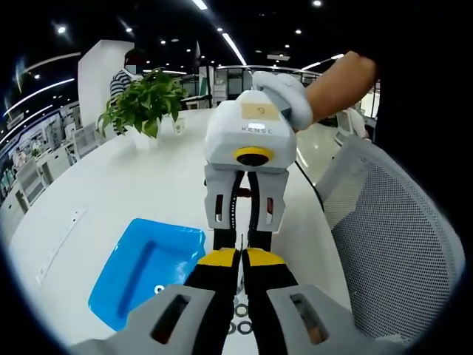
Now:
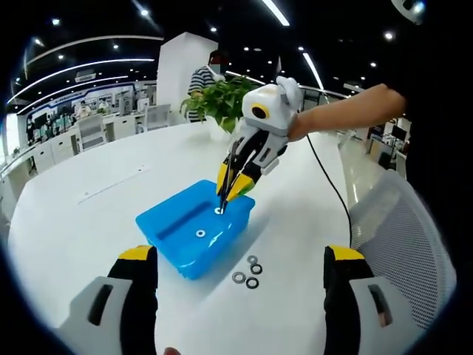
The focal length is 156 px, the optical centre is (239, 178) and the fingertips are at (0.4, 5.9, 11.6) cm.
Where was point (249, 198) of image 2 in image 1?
[195, 230]
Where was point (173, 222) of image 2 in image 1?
[126, 285]
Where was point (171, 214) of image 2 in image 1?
[119, 278]
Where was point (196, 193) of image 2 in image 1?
[136, 236]
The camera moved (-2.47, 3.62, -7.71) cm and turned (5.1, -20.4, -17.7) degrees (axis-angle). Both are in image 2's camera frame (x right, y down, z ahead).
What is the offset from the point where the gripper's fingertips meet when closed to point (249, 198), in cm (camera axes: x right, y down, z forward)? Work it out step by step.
Match in image 1: (195, 230)
Lens distortion: small
Without the rotation = (195, 230) rotated by (-5.1, 20.4, 17.7) degrees = (235, 235)
Shift in y = 235 - 198 = 37 px
Pixels from centre = 235 - 178 = 57 px
Depth = (focal length * move down - pixels from centre * move ahead) / shift = (156 * 3.62 - 57 * (-7.71)) / 37 = (564.72 - (-439.47)) / 37 = 1004.19 / 37 = 27.1 cm
Right of the camera = (x - centre x) * depth / focal length = (249 - 239) * 27.1 / 156 = 1.7 cm
Down from the camera = (y - centre y) * depth / focal length = (198 - 178) * 27.1 / 156 = 3.5 cm
From the fingertips = (right, down, depth) - fingertips = (1.7, 3.5, 27.1) - (0.4, 5.9, 11.6) = (1.3, -2.4, 15.5) cm
If I closed now, would that point be between the fingertips? no
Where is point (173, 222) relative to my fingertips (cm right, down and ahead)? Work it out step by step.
Match in image 1: (126, 285)
Lens distortion: too large to triangulate
Depth ≈ 25.7 cm
Right of the camera ≈ -12.0 cm
Down from the camera ≈ 8.1 cm
From the fingertips = (right, down, depth) - fingertips = (-12.0, 8.1, 25.7) - (0.4, 5.9, 11.6) = (-12.4, 2.2, 14.1) cm
If I closed now, would that point be between the fingertips? no
